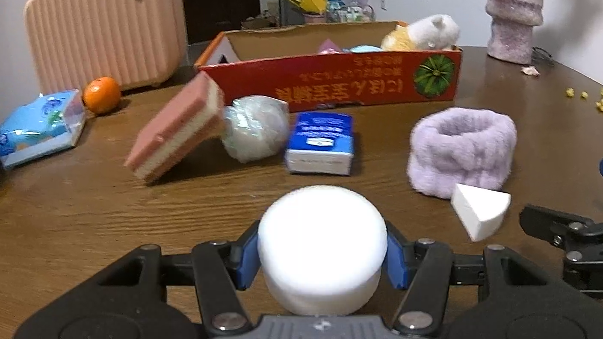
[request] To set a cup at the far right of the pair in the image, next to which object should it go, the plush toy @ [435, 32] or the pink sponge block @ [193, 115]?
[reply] the plush toy
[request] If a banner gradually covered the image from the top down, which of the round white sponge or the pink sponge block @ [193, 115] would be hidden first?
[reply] the pink sponge block
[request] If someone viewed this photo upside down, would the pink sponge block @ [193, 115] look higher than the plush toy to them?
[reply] yes
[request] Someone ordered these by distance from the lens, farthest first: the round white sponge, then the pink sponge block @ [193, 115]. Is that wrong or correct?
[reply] wrong
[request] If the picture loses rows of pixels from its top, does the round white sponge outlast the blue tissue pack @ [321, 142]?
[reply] yes
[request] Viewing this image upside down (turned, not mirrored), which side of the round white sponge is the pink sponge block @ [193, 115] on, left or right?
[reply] right
